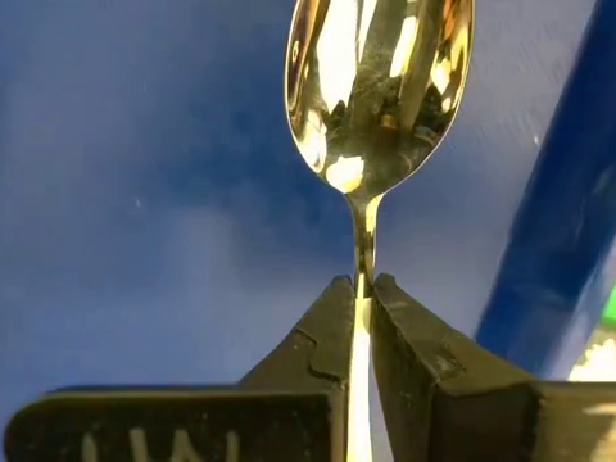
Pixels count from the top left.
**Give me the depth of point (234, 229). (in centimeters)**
12.3 centimeters or so.

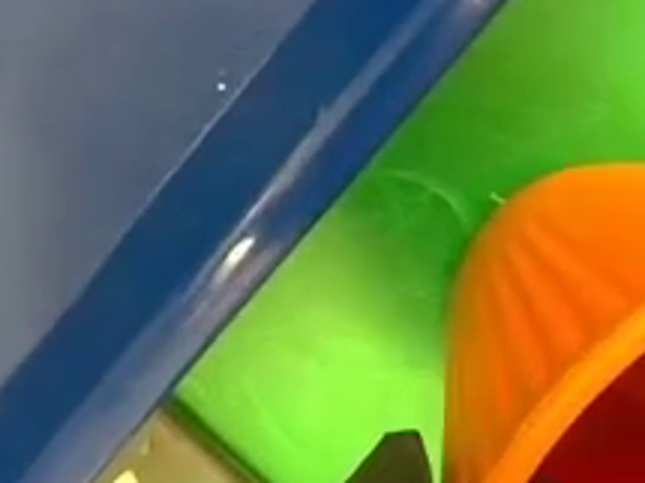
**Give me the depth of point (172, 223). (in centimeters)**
16.6 centimeters or so.

